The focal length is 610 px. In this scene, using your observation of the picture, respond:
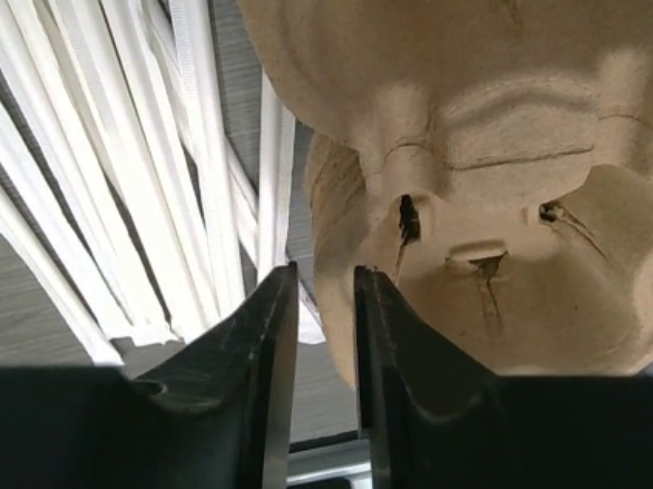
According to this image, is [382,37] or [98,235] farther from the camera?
[98,235]

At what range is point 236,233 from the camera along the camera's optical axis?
0.248m

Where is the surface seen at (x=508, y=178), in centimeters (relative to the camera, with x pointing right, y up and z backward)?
(4.0, 1.5, -13.1)

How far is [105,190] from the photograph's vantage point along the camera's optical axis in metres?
0.228

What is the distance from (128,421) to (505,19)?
109 mm

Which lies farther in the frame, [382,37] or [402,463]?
[382,37]

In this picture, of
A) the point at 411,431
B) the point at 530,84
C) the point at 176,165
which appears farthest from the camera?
the point at 176,165

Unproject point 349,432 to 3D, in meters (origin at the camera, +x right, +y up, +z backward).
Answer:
(0.015, -0.118, -0.389)

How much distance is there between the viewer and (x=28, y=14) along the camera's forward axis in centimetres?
17.8

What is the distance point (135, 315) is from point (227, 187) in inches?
3.48

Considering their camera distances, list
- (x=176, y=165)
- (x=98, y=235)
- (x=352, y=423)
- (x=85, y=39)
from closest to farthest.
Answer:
(x=85, y=39), (x=176, y=165), (x=98, y=235), (x=352, y=423)

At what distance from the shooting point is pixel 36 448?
35 mm

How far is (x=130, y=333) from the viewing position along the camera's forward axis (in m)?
0.288

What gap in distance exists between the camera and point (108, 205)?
233 mm

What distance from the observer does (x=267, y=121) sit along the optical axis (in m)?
0.209

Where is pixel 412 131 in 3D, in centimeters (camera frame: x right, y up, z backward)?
(1.8, 2.4, -12.5)

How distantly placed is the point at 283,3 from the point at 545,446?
0.289ft

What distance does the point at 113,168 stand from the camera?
22.4 centimetres

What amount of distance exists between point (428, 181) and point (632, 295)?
0.243ft

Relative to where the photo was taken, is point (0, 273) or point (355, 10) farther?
point (0, 273)

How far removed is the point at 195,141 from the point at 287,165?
35 millimetres

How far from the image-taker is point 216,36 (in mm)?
191
